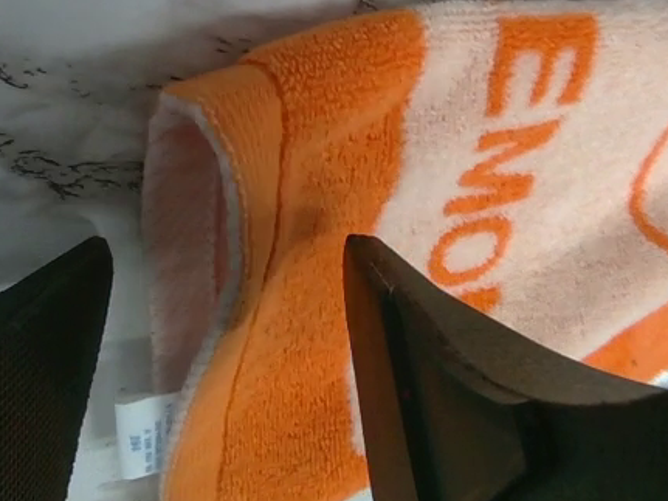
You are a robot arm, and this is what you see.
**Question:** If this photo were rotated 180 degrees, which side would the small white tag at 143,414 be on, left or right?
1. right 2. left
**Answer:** 1

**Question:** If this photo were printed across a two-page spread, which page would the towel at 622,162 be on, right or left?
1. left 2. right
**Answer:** 2

